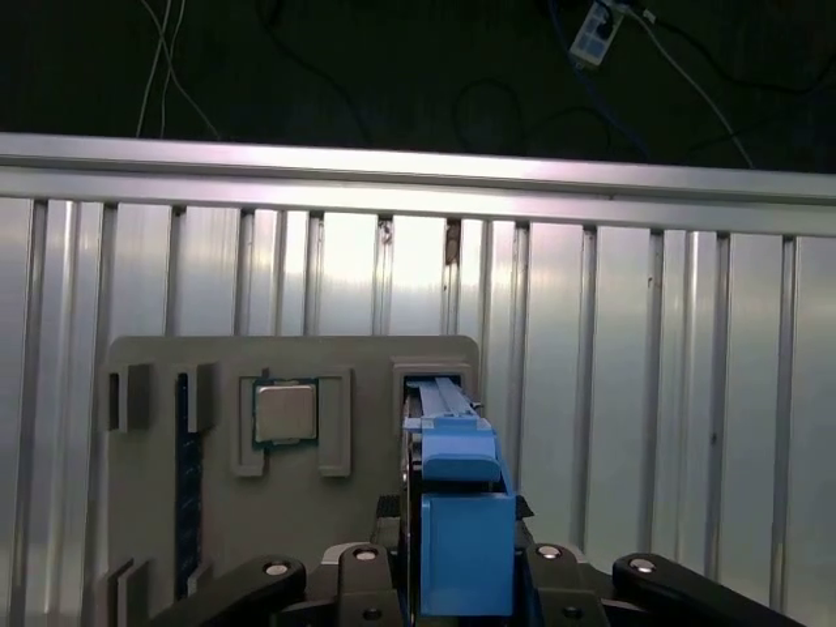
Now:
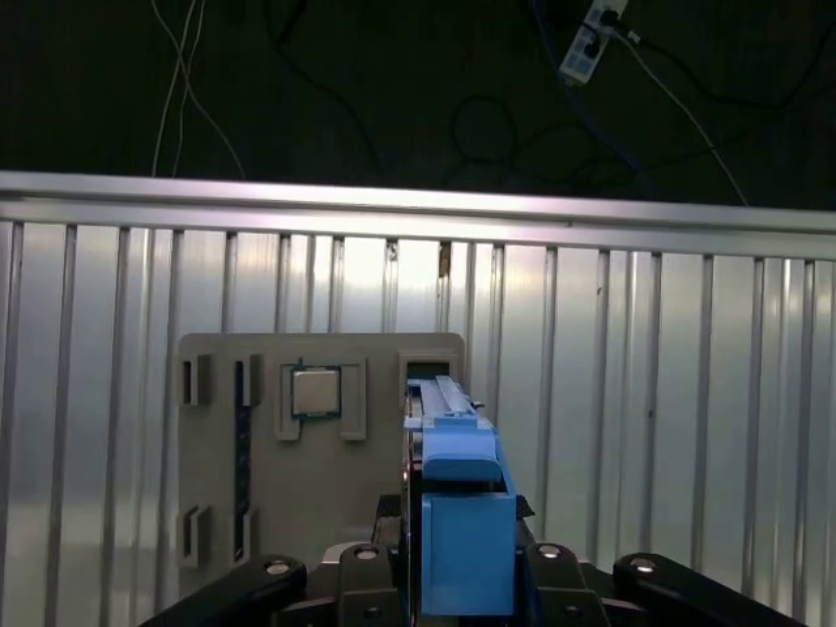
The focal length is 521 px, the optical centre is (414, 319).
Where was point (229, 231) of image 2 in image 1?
[176, 206]
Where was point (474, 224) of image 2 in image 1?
[490, 196]
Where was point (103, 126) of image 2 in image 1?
[79, 112]
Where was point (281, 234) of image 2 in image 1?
[243, 209]
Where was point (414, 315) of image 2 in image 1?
[414, 314]
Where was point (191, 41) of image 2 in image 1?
[173, 21]
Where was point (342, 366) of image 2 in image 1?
[320, 379]
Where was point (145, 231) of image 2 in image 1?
[67, 205]
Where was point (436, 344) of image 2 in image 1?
[442, 350]
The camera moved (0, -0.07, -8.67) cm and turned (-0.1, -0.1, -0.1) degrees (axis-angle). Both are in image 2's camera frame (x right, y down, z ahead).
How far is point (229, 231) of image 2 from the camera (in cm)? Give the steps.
Same point in image 1: (176, 206)
Lens distortion: small
Without the rotation = (176, 206) rotated by (0.1, 0.1, 0.1) degrees = (177, 205)
Parallax in x = 177 − 229 = -52 px
Pixels from centre = 177 − 414 = -237 px
Depth = (focal length × move right − pixels from centre × move ahead) / parallax = (521 × 0 − (-237) × (-8.67)) / (-52) = (0 − 2054.79) / (-52) = -2054.79 / (-52) = 39.5 cm
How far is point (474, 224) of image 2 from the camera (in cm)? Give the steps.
Same point in image 1: (490, 196)
Lens distortion: small
Without the rotation = (490, 196) rotated by (0.1, 0.1, 0.1) degrees = (491, 195)
Parallax in y = 195 − 224 = -29 px
Pixels from centre = 195 − 319 = -124 px
Depth = (focal length × move down − pixels from centre × move ahead) / parallax = (521 × (-0.07) − (-124) × (-8.67)) / (-29) = (-36.47 − 1075.08) / (-29) = -1111.55 / (-29) = 38.3 cm
